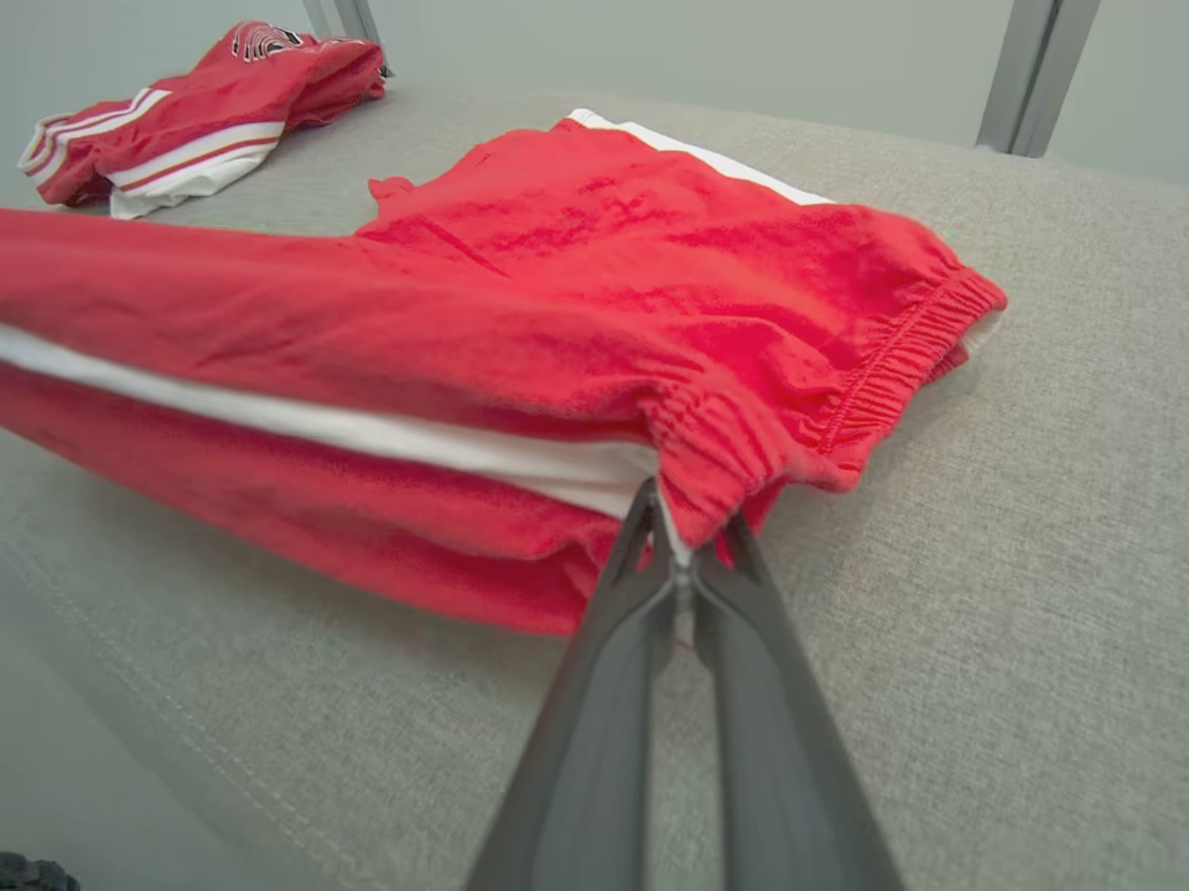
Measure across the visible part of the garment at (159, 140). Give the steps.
Actual size ≈ 24.5 cm
Edge pixels: (43, 198), (364, 41)
Size in the image = √((364 − 43)² + (198 − 41)²) = 357 px
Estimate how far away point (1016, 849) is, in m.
0.138
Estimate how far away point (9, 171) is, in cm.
64.0
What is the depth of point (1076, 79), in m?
0.592
